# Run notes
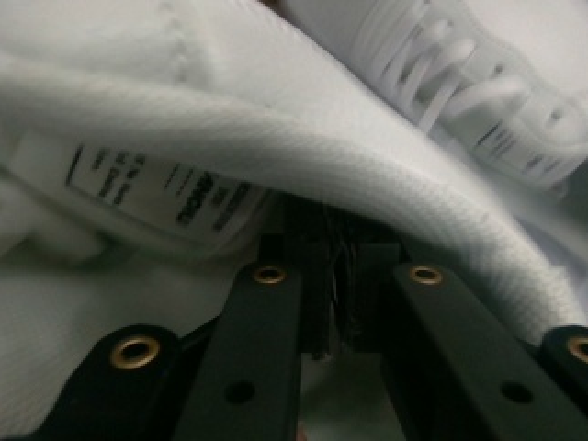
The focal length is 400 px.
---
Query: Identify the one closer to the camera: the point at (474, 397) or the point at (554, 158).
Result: Pretty sure it's the point at (474, 397).
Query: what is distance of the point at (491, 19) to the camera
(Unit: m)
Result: Looks like 0.175 metres.
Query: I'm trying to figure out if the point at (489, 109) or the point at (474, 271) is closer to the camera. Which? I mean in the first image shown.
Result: The closer one is the point at (474, 271).
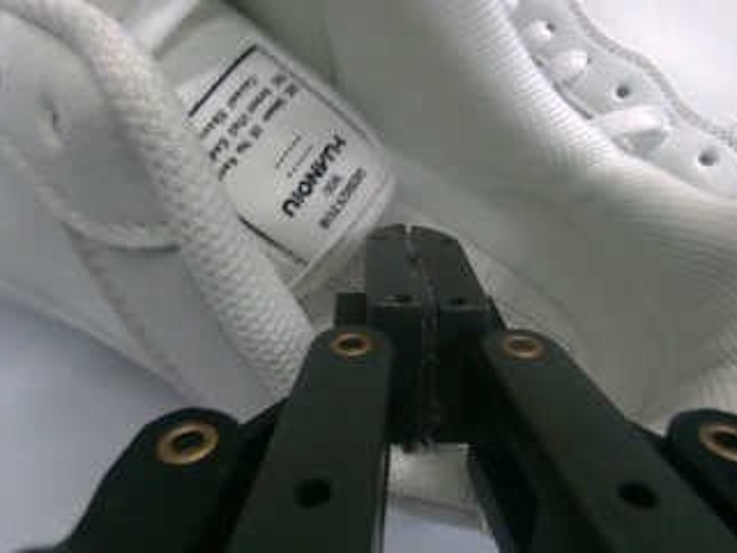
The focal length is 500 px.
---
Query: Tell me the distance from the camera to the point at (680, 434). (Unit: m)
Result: About 0.062 metres from the camera.
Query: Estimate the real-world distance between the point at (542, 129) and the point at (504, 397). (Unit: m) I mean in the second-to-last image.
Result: roughly 0.148 metres
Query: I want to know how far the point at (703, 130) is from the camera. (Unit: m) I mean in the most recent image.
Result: I'd estimate 0.137 metres.
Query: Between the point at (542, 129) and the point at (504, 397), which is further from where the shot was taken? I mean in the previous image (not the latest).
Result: That's the point at (542, 129).
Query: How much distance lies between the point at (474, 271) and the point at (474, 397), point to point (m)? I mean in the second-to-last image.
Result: Roughly 0.043 metres.
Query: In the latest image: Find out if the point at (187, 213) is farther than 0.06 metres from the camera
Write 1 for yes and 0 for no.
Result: 1
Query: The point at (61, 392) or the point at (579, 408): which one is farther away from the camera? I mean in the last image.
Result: I think the point at (61, 392).
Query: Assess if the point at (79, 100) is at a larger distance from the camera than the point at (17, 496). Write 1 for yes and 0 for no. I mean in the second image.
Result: 0
